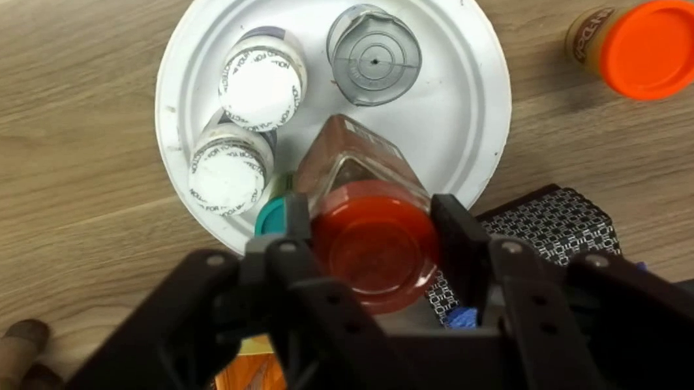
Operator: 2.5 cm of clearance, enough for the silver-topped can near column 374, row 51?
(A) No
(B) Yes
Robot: A
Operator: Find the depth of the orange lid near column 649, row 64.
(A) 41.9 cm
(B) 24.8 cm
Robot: B
